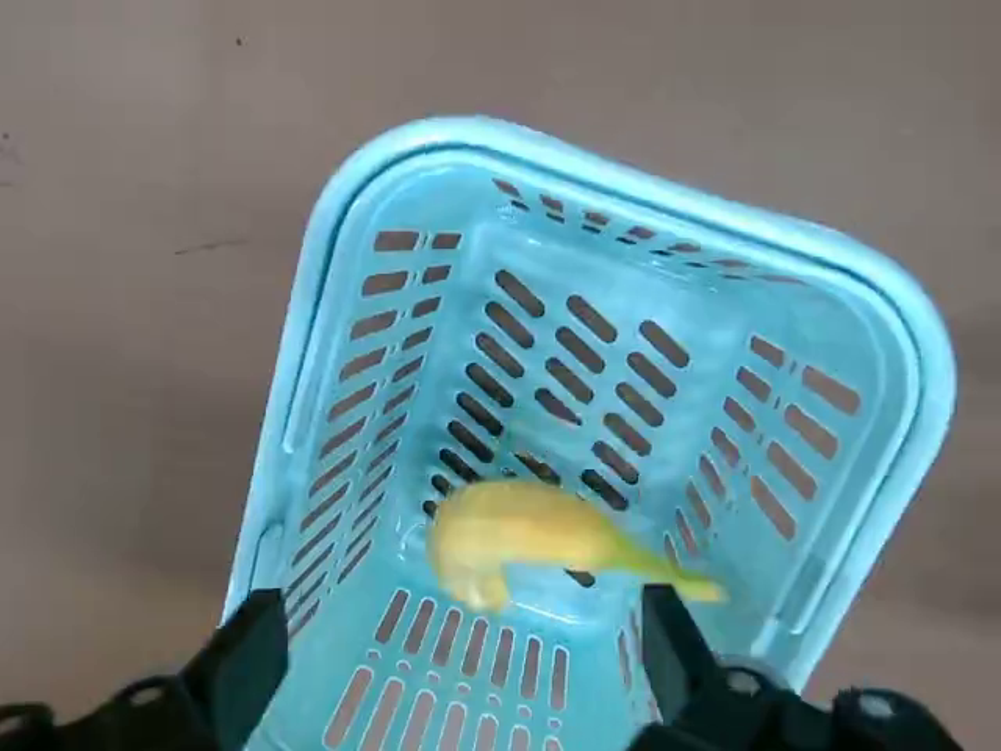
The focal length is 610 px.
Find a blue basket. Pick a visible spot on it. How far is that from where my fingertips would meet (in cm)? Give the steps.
Where the fingertips would meet: pixel (469, 590), depth ≈ 15.6 cm
Blue basket: pixel (391, 172), depth ≈ 18.1 cm
Forward = object depth - fingertip depth = 18.1 - 15.6 = 2.5 cm
Right of the fingertips ≈ -2.5 cm
Down from the fingertips ≈ -11.6 cm
Straight-line distance = sqrt(forward^2 + right^2 + down^2) = sqrt(2.5^2 + (-2.5)^2 + (-11.6)^2) = 12.1 cm
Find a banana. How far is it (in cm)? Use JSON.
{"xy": [540, 532], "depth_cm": 28.3}
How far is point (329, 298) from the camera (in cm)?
19.5
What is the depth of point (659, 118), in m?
0.303
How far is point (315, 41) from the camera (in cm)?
31.6
